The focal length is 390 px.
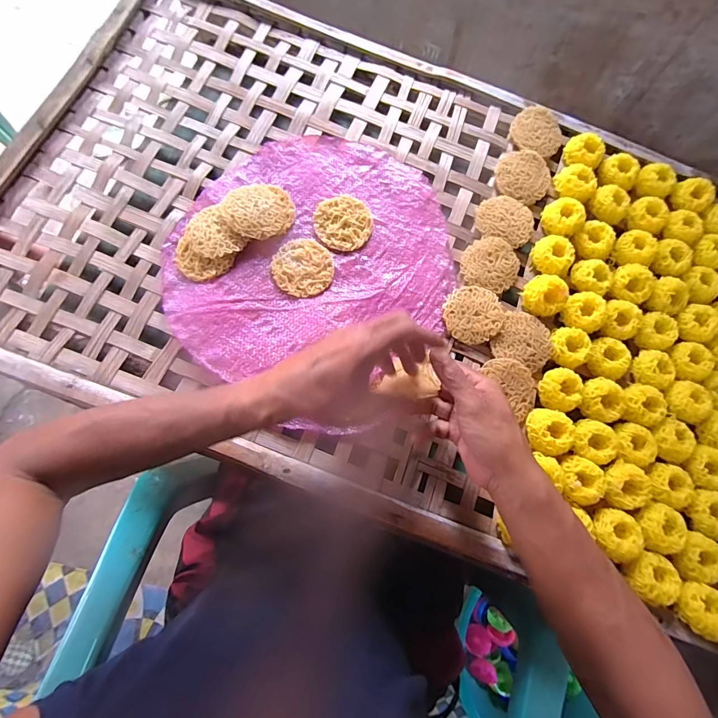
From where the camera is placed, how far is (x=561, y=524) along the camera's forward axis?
12.07 inches

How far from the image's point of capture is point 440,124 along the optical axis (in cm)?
54.3

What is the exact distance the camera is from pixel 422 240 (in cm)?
49.8

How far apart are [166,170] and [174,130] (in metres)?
0.06

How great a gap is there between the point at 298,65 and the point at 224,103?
0.389 feet

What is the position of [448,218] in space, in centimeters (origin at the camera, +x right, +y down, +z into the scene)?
(11.8, -18.5, 51.3)

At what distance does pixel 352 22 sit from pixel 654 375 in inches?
37.41

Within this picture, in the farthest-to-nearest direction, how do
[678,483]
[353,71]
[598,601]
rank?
[353,71] → [678,483] → [598,601]

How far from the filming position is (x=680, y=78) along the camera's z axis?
823 mm

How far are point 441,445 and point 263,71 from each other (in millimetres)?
559

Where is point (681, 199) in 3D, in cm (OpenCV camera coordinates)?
(44.6, -22.1, 53.8)

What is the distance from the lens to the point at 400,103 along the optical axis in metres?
0.55

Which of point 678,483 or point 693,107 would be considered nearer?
point 678,483

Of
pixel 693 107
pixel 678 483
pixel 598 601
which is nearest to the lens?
pixel 598 601

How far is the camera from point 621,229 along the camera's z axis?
534 millimetres

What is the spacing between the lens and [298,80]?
54.4 centimetres

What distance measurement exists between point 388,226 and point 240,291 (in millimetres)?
204

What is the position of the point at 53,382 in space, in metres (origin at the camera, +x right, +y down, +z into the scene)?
(-0.335, 0.026, 0.427)

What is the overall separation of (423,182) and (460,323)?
0.657 ft

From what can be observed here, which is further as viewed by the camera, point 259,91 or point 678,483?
point 259,91

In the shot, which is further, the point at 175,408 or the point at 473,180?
the point at 473,180

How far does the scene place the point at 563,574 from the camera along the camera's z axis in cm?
30.7

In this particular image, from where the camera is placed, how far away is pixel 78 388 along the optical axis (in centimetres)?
42.6
